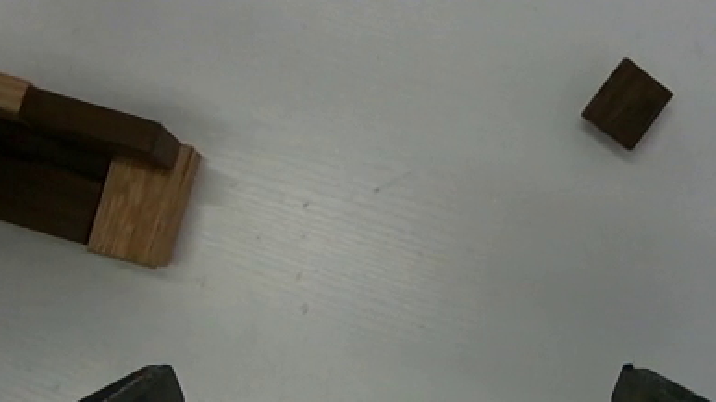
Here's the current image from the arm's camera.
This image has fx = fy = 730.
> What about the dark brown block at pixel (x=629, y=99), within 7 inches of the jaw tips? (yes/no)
no
